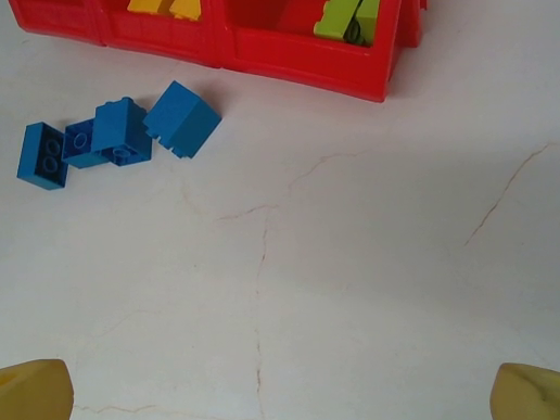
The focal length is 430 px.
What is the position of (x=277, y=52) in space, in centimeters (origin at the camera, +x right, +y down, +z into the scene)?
(-0.2, -9.9, 27.3)

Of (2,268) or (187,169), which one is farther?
(2,268)

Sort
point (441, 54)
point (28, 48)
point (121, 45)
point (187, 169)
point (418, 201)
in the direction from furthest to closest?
point (28, 48)
point (121, 45)
point (187, 169)
point (441, 54)
point (418, 201)

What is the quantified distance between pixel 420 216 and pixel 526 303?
71 mm

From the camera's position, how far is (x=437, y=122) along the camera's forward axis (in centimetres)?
26.4

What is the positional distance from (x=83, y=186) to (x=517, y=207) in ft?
1.05

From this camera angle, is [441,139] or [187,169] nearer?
[441,139]

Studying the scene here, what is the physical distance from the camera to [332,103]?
0.29 m

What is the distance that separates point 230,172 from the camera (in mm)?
308

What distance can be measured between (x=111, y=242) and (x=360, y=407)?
21.8 cm

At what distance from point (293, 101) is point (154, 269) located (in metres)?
0.16

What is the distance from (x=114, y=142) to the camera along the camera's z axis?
12.35 inches

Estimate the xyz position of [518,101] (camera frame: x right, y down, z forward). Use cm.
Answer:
(13.8, -6.3, 25.1)

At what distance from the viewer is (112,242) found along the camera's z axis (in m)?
0.33

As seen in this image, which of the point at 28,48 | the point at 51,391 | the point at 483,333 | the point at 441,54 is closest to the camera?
the point at 51,391

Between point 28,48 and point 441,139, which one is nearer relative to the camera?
point 441,139

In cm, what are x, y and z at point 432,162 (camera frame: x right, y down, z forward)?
(9.1, -2.8, 25.8)

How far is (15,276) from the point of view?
1.168 ft

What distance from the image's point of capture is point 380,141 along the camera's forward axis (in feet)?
0.90

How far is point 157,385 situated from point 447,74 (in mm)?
276

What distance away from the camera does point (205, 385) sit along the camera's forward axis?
0.877 ft

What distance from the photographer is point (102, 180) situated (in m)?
0.35

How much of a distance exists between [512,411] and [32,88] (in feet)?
1.56
